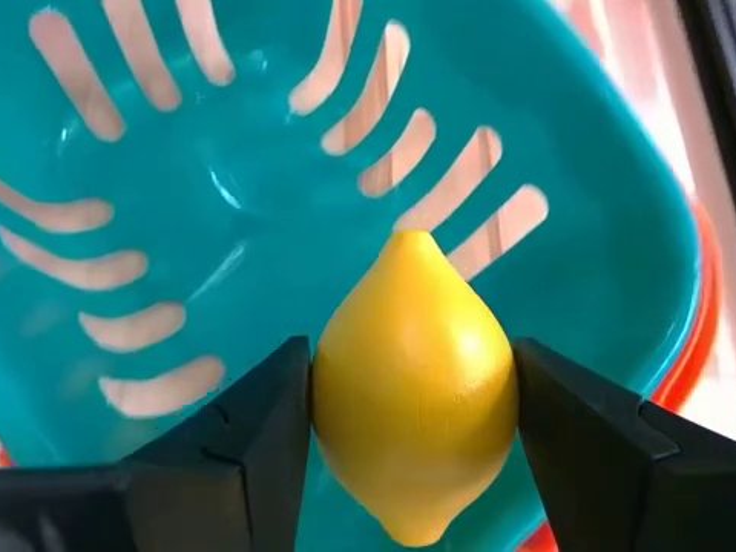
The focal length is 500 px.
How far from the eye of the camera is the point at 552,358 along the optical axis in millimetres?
93

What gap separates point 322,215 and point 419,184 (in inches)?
1.72

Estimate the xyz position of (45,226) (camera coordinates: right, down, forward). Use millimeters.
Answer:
(-121, -19, 187)

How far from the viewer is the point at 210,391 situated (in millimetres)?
188

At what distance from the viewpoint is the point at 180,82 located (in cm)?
21.8

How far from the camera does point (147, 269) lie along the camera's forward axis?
19.7 cm

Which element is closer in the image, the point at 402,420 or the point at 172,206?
the point at 402,420

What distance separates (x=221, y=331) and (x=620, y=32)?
275mm

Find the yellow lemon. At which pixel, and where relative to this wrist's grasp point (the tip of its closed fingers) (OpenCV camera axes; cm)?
(414, 382), offset (-0.5, 0.0, -2.2)

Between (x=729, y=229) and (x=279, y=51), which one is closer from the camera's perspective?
(x=279, y=51)

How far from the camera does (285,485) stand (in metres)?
0.078

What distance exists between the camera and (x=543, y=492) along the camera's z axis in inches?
3.48

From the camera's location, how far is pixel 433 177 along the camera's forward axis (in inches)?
7.79

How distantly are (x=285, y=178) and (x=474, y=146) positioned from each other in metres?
0.086

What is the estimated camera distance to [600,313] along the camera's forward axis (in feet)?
0.455

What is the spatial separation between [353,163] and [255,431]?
0.170 m

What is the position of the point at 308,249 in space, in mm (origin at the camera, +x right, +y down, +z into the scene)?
(-25, -11, 211)
